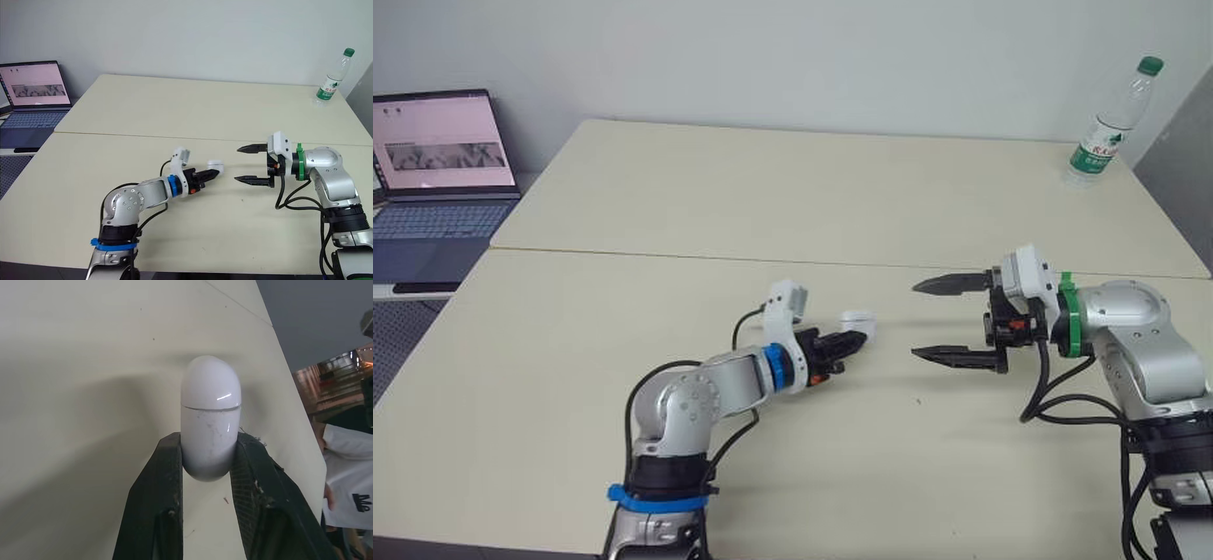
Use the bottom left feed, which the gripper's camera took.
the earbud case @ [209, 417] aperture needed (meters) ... 0.021
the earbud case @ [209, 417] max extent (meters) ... 0.044
